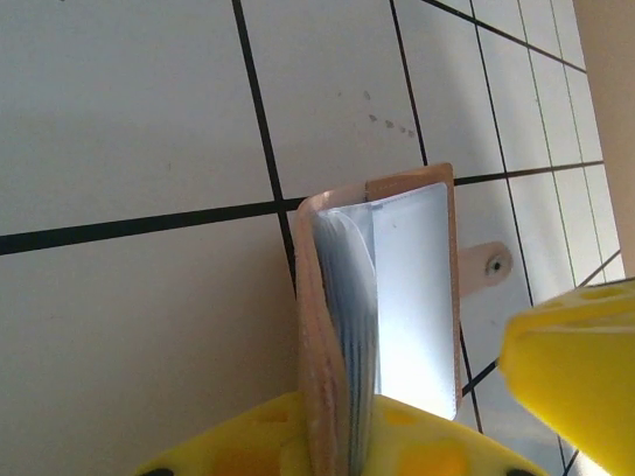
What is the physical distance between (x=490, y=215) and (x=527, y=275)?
0.059 meters

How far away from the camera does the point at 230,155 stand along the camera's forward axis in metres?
0.140

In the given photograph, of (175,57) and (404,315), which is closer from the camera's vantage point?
(175,57)

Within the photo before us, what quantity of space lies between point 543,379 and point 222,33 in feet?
0.429

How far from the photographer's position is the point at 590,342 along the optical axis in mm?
89

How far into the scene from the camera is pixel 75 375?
0.100 metres

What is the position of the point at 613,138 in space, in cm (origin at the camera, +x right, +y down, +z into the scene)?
(34.9, -11.8, 54.5)

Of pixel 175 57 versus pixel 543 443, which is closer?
pixel 175 57

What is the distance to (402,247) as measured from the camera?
0.474 feet

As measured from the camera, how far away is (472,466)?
0.210 ft

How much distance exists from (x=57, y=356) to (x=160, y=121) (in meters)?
0.064

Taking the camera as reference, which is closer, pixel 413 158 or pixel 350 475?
pixel 350 475

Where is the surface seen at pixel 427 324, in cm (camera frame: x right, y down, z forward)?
(4.0, 3.1, 16.5)

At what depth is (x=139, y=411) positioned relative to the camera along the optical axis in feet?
0.356

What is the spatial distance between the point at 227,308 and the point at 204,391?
0.023 meters

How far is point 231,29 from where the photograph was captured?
14.8cm

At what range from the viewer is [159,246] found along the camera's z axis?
119 mm
